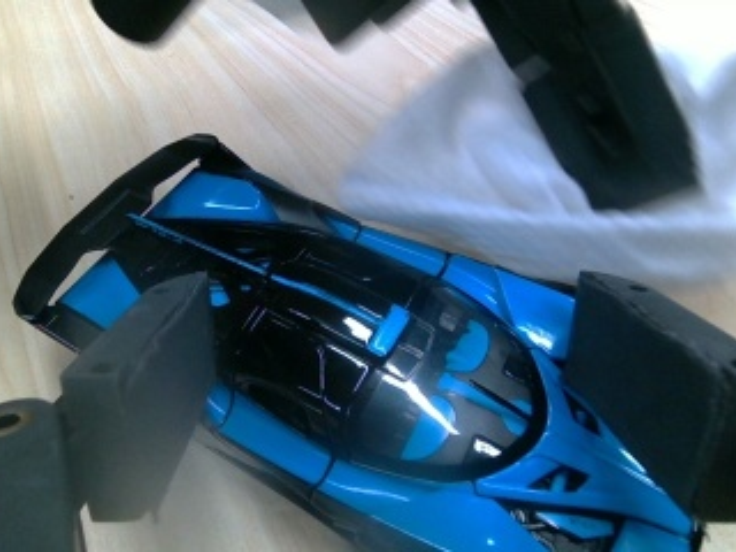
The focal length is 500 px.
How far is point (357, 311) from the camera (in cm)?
10.3
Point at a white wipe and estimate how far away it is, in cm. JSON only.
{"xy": [456, 178], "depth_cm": 12.3}
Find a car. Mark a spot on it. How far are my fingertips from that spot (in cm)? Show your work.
Where the fingertips would meet: at (386, 304), depth: about 11.2 cm
Car: at (392, 405), depth: about 9.5 cm
Ahead = object depth - fingertip depth = 9.5 - 11.2 = -1.7 cm
Right of the fingertips: about 0.0 cm
Down from the fingertips: about 1.8 cm
Straight-line distance = sqrt(ahead^2 + right^2 + down^2) = sqrt((-1.7)^2 + 0.0^2 + 1.8^2) = 2.5 cm
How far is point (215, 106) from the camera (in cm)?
21.4
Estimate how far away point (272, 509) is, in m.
0.111
